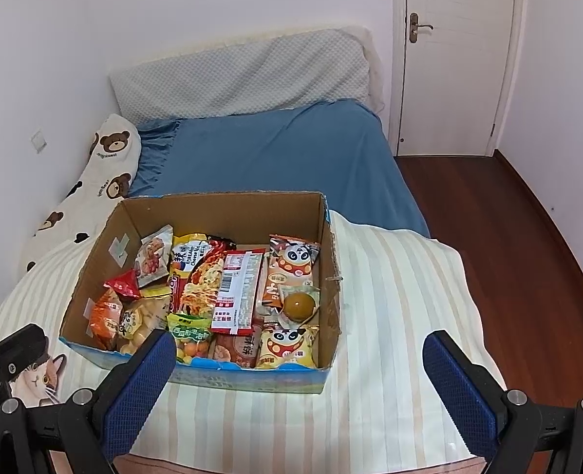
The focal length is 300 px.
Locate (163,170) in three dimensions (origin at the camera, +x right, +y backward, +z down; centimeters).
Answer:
(-60.9, -132.3, -31.9)

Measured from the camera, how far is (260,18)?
4.246 feet

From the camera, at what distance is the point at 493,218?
147.2 cm

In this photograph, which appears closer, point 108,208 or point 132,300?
point 132,300

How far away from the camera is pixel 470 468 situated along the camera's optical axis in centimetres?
24.4

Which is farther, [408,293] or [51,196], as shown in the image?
[51,196]

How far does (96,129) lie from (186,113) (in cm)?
55.2

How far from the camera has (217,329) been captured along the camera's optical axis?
1.209ft

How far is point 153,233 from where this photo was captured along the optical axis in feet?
1.570

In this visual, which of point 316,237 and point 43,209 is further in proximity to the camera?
point 43,209

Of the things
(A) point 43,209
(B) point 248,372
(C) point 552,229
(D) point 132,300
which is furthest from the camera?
(C) point 552,229

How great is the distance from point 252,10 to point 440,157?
1.563 metres

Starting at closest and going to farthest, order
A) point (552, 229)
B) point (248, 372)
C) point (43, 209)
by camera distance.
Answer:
point (248, 372) < point (43, 209) < point (552, 229)

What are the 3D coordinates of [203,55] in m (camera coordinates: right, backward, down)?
(-0.487, -1.396, -1.001)

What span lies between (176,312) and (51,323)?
272mm

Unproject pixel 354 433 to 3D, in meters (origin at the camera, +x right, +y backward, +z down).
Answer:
(0.076, -0.307, 0.239)

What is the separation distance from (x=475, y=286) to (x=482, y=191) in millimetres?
780

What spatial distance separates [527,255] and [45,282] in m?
1.953

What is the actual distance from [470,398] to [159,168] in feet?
4.912

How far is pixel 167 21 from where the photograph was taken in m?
1.253

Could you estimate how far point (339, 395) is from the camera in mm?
341

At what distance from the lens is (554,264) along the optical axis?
1.194 metres

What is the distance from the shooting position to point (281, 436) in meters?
0.309
